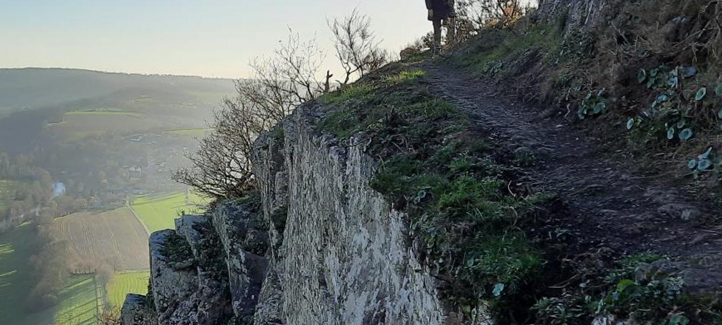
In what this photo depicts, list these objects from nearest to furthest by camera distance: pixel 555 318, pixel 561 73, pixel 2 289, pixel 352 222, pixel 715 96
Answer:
pixel 555 318, pixel 715 96, pixel 352 222, pixel 561 73, pixel 2 289

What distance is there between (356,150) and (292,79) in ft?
50.9

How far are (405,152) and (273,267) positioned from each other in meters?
6.36

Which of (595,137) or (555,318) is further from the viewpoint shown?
(595,137)

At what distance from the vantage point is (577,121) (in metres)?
8.61

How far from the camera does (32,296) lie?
5506cm

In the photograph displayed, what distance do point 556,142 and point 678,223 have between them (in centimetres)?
271

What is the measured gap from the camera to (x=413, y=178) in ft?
23.1

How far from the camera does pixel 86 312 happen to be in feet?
181

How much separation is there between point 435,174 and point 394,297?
1.57 meters

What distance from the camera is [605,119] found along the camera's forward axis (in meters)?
8.14

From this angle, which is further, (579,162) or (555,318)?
(579,162)

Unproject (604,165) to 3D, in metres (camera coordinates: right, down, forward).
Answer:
(2.75, 0.02, 7.09)

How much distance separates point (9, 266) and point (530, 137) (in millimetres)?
74567

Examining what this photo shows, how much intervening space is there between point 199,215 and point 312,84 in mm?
7211

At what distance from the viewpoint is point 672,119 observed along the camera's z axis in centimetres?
710

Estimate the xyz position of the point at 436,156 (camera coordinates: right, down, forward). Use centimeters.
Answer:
(94, -8, 763)

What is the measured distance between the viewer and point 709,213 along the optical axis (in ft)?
18.2

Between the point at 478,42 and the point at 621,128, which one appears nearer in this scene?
the point at 621,128

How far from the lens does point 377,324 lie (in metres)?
6.79

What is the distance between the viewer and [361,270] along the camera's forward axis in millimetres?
7625

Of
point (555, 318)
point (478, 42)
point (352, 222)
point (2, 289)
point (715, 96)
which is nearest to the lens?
point (555, 318)

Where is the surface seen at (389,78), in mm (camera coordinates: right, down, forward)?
(619, -2139, 14325)
